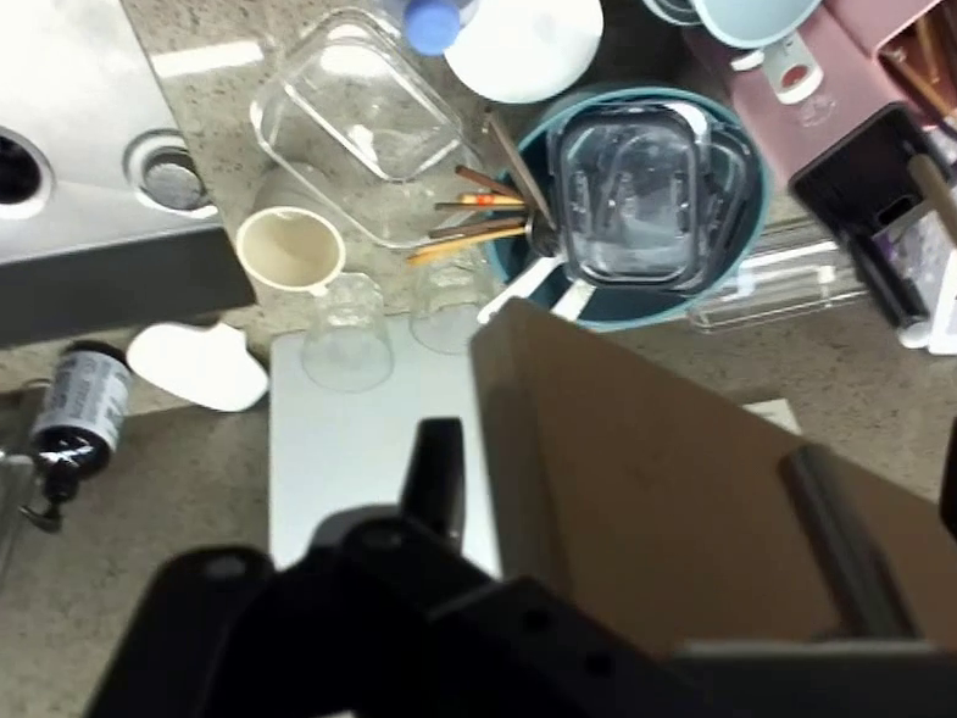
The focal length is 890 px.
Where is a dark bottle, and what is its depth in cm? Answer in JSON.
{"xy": [74, 439], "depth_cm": 85.9}
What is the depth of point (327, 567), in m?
0.114
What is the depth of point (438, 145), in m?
0.813
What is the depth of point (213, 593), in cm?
10.2
